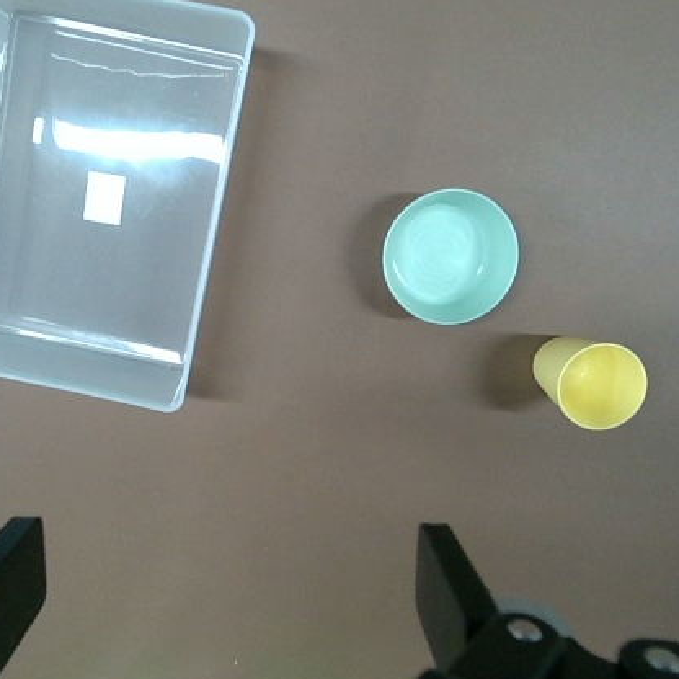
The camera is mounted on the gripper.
[request] If you cut the picture in two and binned the half without the yellow cup, which half, left or right, did you bin? Answer in JSON.
[reply] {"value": "left"}
[request] Would the yellow cup appear on the left or right if this photo were shown unmirrored? Answer in JSON.
[reply] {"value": "right"}
[request] Would the mint-green bowl at [451, 247] appear on the right or left if this photo were shown unmirrored? Answer in JSON.
[reply] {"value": "right"}
